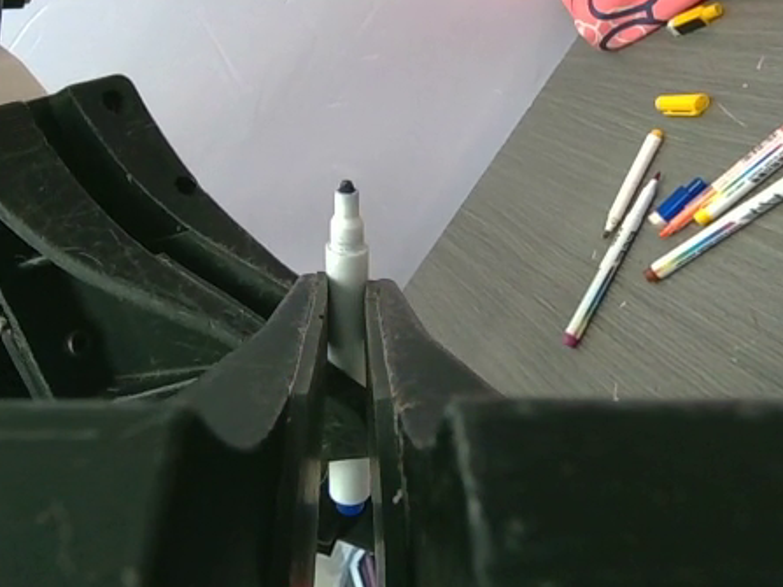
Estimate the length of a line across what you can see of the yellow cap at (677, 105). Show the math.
Physical span ≈ 3.7 cm
Endpoints: (656, 105), (708, 105)
Apparent span = 708 − 656 = 52 px
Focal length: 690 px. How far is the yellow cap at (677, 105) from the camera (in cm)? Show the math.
Depth = focal length × physical span / apparent span = 690 × 3.7 / 52 = 49.1 cm
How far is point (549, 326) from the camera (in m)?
0.493
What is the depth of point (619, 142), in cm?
53.3
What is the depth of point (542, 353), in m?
0.485
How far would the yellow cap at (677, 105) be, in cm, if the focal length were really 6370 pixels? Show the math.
Depth = focal length × physical span / apparent span = 6370 × 3.7 / 52 = 453.2 cm
